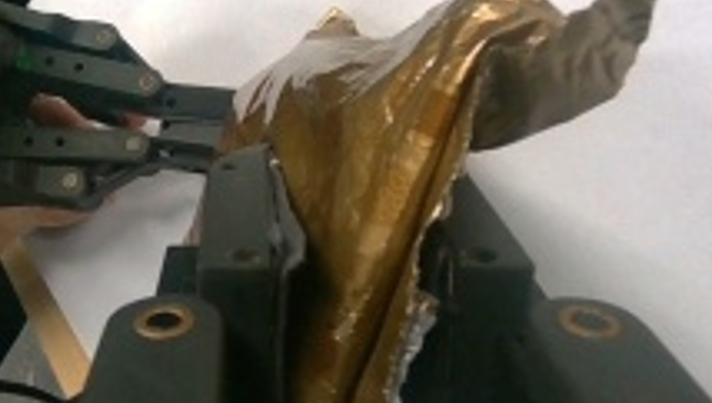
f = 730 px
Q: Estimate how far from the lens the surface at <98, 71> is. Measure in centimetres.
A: 22.5
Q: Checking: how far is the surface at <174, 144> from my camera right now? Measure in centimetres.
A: 21.9
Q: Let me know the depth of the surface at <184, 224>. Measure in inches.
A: 10.2
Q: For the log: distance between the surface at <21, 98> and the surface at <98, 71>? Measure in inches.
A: 1.2
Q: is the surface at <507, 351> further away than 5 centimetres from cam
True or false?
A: true
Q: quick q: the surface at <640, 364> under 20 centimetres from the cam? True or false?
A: true
